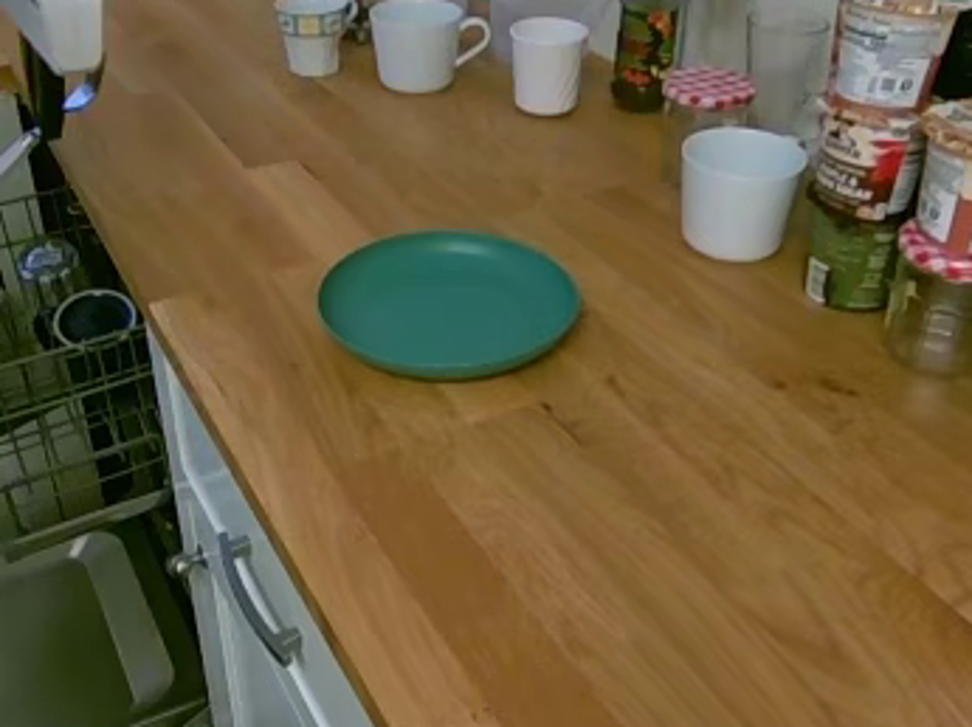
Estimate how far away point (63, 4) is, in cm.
82.8
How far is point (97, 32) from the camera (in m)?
0.851
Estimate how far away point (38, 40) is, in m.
0.868
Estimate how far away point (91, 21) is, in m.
0.845
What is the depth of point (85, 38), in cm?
84.8
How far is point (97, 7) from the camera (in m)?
0.843
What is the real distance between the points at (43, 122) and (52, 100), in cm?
2.4
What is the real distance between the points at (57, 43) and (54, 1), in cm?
3.2
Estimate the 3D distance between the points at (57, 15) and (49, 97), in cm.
13.4
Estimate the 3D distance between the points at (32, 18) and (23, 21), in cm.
2.9
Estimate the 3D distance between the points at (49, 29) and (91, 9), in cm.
3.6
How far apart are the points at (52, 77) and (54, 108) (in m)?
0.033
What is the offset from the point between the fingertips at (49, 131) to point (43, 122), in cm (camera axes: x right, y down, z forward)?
0.2, -0.4, -1.9
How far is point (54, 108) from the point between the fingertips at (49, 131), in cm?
3.1
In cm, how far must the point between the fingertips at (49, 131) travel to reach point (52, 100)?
4.0
